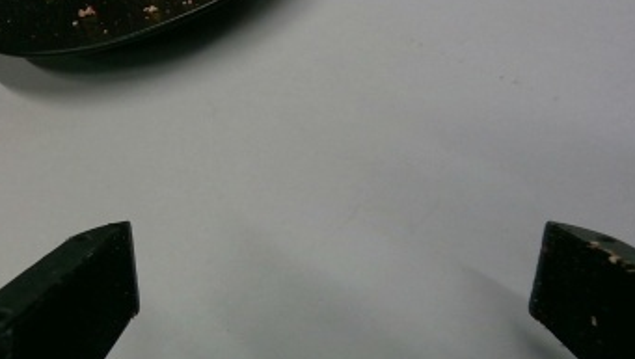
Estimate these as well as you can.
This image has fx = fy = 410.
1. Need depth of the spot at (302, 235) from the camera.
The camera is 5.0 inches from the spot at (302, 235).
2. From this vantage point, how far off is the spot at (546, 39)?
Maybe 6.5 inches.
3. Tell me the distance from the viewpoint to the spot at (535, 259).
I'd estimate 4.5 inches.
4. camera to the spot at (12, 244) distance pls
Estimated at 5.5 inches.
5. For this image, is the camera closer to the spot at (326, 276) or not, when compared with the spot at (174, 201)? Yes or no?
Yes.
6. How far away does the spot at (621, 127) sit from the point where this was shot?
5.3 inches, roughly.
